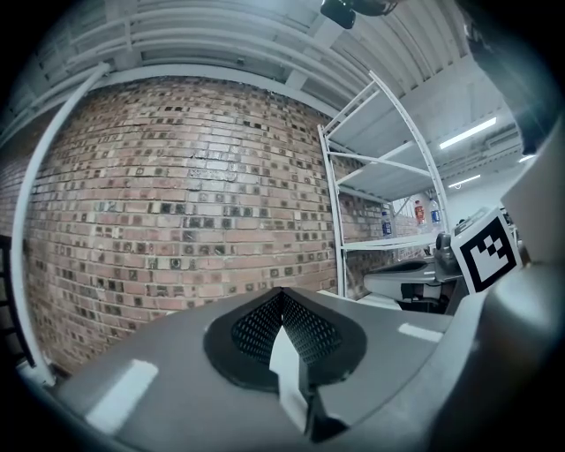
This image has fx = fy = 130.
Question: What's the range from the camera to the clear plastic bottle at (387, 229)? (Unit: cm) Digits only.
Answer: 91.7

